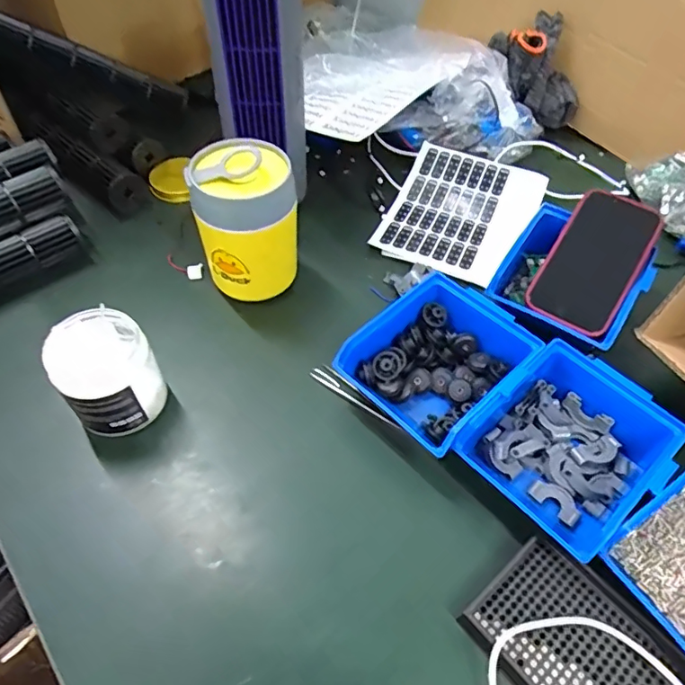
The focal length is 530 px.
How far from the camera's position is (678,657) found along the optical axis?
1.136 feet

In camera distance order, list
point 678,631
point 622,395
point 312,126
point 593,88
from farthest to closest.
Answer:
point 593,88 > point 312,126 > point 622,395 > point 678,631

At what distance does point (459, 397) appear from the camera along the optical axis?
461 mm

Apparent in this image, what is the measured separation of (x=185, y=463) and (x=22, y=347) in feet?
0.682

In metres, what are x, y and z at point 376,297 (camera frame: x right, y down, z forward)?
(0.037, -0.049, 0.579)

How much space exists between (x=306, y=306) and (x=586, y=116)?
491mm

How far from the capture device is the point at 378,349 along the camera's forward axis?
18.55 inches

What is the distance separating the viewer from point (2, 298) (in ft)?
1.762

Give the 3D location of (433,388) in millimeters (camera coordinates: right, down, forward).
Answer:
(80, 41, 470)

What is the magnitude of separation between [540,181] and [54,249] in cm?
55.7

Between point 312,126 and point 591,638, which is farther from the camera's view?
point 312,126

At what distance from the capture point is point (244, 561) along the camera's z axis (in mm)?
393

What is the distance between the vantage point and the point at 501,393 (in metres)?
0.401

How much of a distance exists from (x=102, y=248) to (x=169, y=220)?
115 millimetres

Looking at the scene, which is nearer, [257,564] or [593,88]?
[257,564]

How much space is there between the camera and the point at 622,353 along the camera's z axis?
504 millimetres

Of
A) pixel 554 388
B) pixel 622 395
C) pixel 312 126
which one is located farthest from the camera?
pixel 312 126

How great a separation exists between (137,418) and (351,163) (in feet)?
1.421

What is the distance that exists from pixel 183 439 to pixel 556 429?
1.024 feet

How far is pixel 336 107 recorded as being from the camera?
2.115 ft

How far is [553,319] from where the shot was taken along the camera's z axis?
480mm

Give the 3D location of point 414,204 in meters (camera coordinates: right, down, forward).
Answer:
(0.087, -0.166, 0.643)

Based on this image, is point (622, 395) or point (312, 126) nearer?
point (622, 395)
